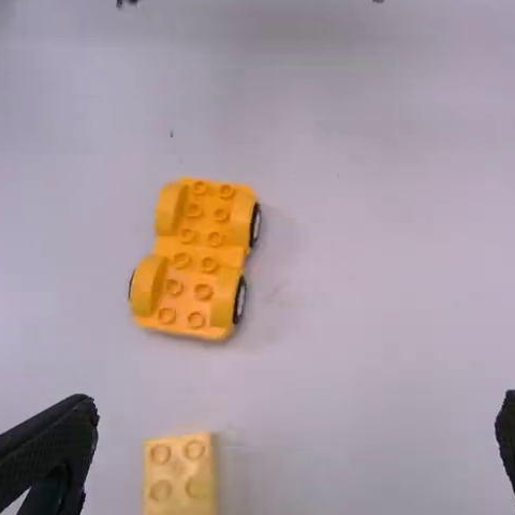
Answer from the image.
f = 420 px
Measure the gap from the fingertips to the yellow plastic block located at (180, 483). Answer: Something like 13.3 centimetres.
